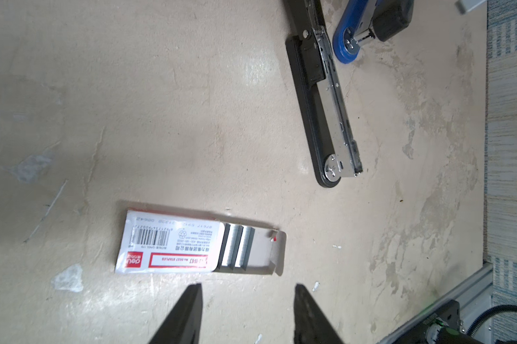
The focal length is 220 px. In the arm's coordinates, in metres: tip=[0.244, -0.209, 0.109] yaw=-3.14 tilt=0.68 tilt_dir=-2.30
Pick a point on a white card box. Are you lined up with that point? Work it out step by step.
White card box: pixel (171, 245)
Going straight down, the gripper lands at: (189, 244)
Gap right in the image ≈ -0.013 m
Gap up in the image ≈ 0.001 m
Image right, in the arm's axes = (cos(yaw), sin(yaw)) = (cos(-3.14), sin(-3.14)) = (-1.000, -0.002)
Image up, in the arm's axes = (-sin(yaw), cos(yaw)) = (0.002, -1.000)
Move = gap right × image right + gap up × image up = -0.013 × (-1.000, -0.002) + 0.001 × (0.002, -1.000) = (0.013, -0.001) m
Goal = tip + move = (0.244, -0.209) + (0.013, -0.001) = (0.257, -0.210) m
Length of the move = √(0.013² + (-0.001)²) = 0.013 m
Lined up (within 0.02 m)? 0.013 < 0.02, so yes
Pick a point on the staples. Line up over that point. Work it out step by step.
Staples: pixel (237, 250)
Going straight down, the gripper lands at: (189, 244)
Gap right in the image ≈ 0.043 m
Gap up in the image ≈ -0.012 m
Image right, in the arm's axes = (cos(yaw), sin(yaw)) = (cos(-3.14), sin(-3.14)) = (-1.000, -0.002)
Image up, in the arm's axes = (-sin(yaw), cos(yaw)) = (0.002, -1.000)
Move = gap right × image right + gap up × image up = 0.043 × (-1.000, -0.002) + (-0.012) × (0.002, -1.000) = (-0.043, 0.012) m
Goal = tip + move = (0.244, -0.209) + (-0.043, 0.012) = (0.201, -0.197) m
Length of the move = √((-0.043)² + 0.012²) = 0.045 m
Lined up before moving (within 0.02 m)? 0.045 ≥ 0.02, so no
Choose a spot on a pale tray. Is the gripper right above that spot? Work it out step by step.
Pale tray: pixel (267, 253)
Going straight down, the gripper lands at: (189, 244)
Gap right in the image ≈ 0.075 m
Gap up in the image ≈ -0.020 m
Image right, in the arm's axes = (cos(yaw), sin(yaw)) = (cos(-3.14), sin(-3.14)) = (-1.000, -0.002)
Image up, in the arm's axes = (-sin(yaw), cos(yaw)) = (0.002, -1.000)
Move = gap right × image right + gap up × image up = 0.075 × (-1.000, -0.002) + (-0.020) × (0.002, -1.000) = (-0.075, 0.020) m
Goal = tip + move = (0.244, -0.209) + (-0.075, 0.020) = (0.169, -0.189) m
Length of the move = √((-0.075)² + 0.020²) = 0.078 m
Lined up (within 0.02 m)? 0.078 ≥ 0.02, so no
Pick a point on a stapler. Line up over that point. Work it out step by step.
Stapler: pixel (325, 109)
Going straight down, the gripper lands at: (189, 244)
Gap right in the image ≈ 0.131 m
Gap up in the image ≈ 0.110 m
Image right, in the arm's axes = (cos(yaw), sin(yaw)) = (cos(-3.14), sin(-3.14)) = (-1.000, -0.002)
Image up, in the arm's axes = (-sin(yaw), cos(yaw)) = (0.002, -1.000)
Move = gap right × image right + gap up × image up = 0.131 × (-1.000, -0.002) + 0.110 × (0.002, -1.000) = (-0.131, -0.110) m
Goal = tip + move = (0.244, -0.209) + (-0.131, -0.110) = (0.113, -0.319) m
Length of the move = √((-0.131)² + (-0.110)²) = 0.171 m
Lined up before moving (within 0.02 m)? 0.171 ≥ 0.02, so no
